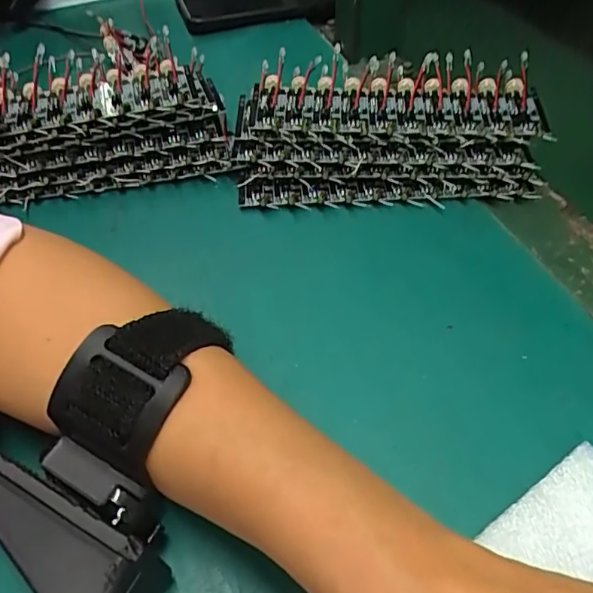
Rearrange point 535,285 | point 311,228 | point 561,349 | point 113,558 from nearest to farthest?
point 113,558
point 561,349
point 535,285
point 311,228

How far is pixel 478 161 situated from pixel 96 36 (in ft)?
1.078

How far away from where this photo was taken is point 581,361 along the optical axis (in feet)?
0.754

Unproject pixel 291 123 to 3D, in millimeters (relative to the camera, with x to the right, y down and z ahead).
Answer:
(-3, -96, 297)

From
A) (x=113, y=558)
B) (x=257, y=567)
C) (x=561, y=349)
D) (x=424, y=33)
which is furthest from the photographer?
(x=424, y=33)

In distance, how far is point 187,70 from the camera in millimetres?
312

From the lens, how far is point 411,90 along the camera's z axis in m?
0.315

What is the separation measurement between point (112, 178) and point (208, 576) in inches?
8.50

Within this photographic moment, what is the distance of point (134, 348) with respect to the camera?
0.156 metres

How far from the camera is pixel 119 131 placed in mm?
298

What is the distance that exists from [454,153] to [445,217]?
0.037 metres

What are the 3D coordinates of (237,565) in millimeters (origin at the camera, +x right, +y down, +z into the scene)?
(-20, 91, 181)

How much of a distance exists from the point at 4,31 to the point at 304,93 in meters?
0.314

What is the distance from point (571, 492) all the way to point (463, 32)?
0.422 meters

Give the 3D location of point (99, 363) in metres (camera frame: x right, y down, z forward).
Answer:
(-0.057, 0.019, 0.154)

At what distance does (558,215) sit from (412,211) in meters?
0.080

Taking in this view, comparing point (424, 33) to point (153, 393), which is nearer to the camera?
point (153, 393)

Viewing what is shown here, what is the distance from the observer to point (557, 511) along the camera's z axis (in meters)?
0.181

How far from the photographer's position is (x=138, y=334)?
0.160 m

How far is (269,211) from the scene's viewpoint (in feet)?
0.978

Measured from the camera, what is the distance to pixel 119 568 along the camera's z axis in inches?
5.82

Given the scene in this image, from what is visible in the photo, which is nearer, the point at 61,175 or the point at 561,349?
the point at 561,349

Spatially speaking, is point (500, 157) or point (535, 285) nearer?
point (535, 285)
